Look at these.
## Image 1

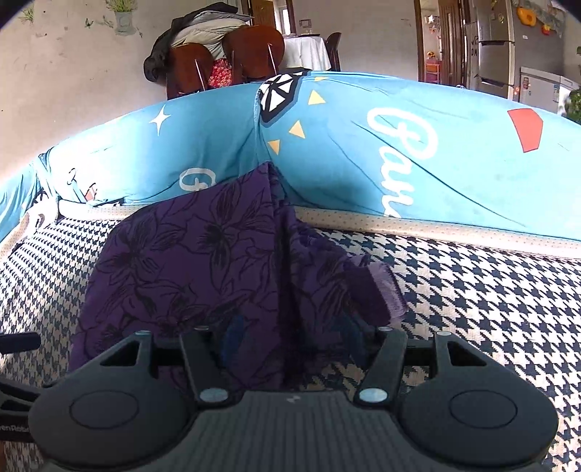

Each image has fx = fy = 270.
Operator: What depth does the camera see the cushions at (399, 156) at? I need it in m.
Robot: 0.286 m
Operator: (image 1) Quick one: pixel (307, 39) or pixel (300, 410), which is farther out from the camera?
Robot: pixel (307, 39)
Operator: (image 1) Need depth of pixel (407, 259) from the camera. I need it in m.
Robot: 0.263 m
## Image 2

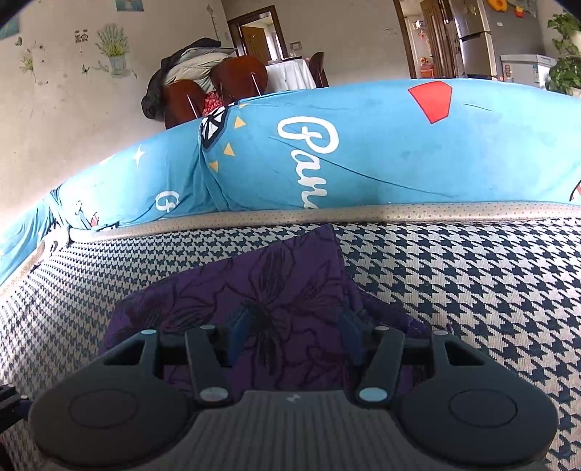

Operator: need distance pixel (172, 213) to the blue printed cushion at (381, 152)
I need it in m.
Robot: 0.378 m
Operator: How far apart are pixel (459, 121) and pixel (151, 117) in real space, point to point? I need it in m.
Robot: 1.856 m
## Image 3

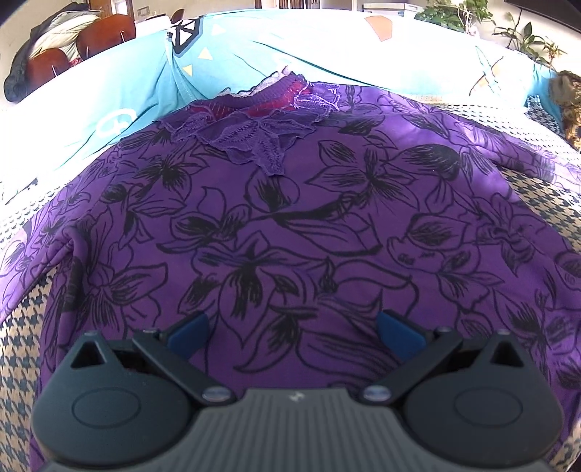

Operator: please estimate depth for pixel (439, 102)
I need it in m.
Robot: 0.396 m
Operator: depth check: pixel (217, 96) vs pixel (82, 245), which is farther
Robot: pixel (217, 96)
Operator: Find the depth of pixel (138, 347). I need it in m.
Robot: 0.077 m
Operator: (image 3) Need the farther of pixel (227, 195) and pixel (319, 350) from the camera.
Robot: pixel (227, 195)
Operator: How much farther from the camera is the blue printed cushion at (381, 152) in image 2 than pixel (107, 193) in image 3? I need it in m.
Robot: 0.091 m
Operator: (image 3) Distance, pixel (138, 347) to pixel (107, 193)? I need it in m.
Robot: 0.225 m
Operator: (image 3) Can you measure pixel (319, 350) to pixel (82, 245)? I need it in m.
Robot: 0.206 m
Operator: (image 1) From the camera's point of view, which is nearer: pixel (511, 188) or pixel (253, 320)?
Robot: pixel (253, 320)
